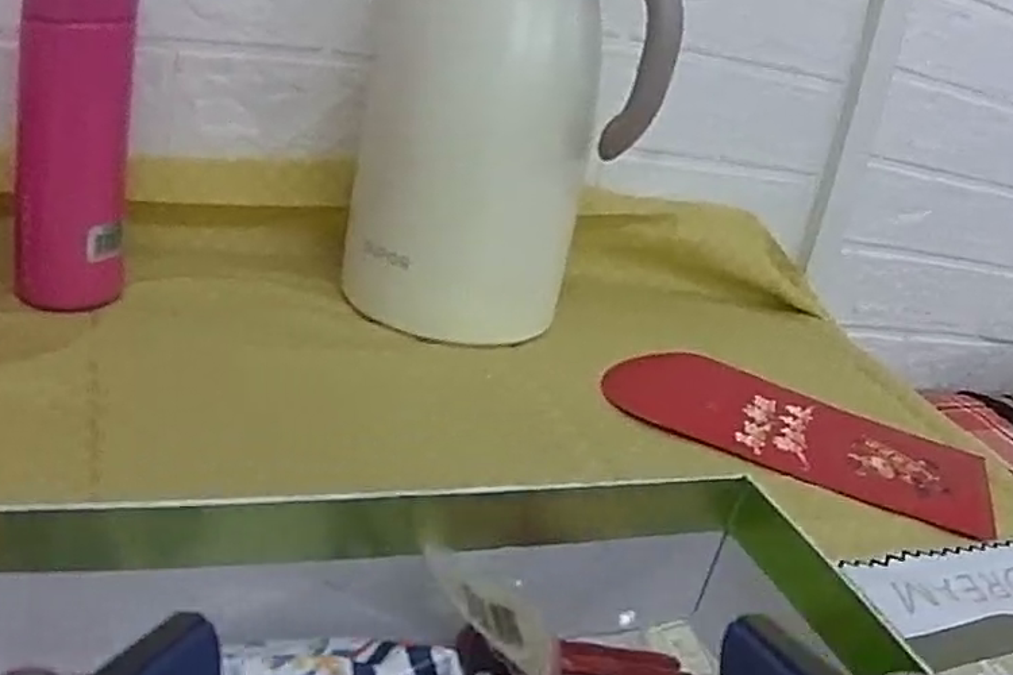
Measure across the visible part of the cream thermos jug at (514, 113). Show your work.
True span ~ 14.7 cm
Endpoints: (371, 71), (629, 147)
Span in the image = sqrt((629 - 371)**2 + (147 - 71)**2) = 269 px
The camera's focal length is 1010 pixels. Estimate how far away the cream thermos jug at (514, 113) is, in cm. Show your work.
Depth = focal length * true span / span in the image = 1010 * 14.7 / 269 = 55.2 cm
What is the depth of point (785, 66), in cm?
68.5
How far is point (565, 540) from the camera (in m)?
0.324
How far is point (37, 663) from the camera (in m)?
0.274
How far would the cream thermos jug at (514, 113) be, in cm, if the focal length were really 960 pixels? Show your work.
Depth = focal length * true span / span in the image = 960 * 14.7 / 269 = 52.5 cm
